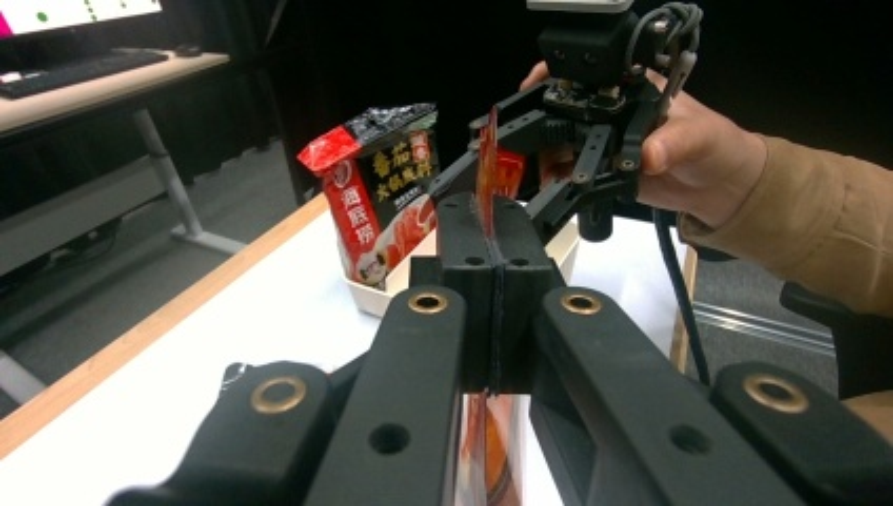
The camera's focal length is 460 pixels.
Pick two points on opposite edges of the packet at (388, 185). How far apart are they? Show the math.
Actual span ≈ 15.4 cm
Endpoints: (359, 117), (414, 247)
Span in pixels = √((414 − 359)² + (247 − 117)²) = 141 px
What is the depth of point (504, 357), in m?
0.090
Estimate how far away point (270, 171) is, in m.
2.469
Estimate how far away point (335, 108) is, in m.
1.531
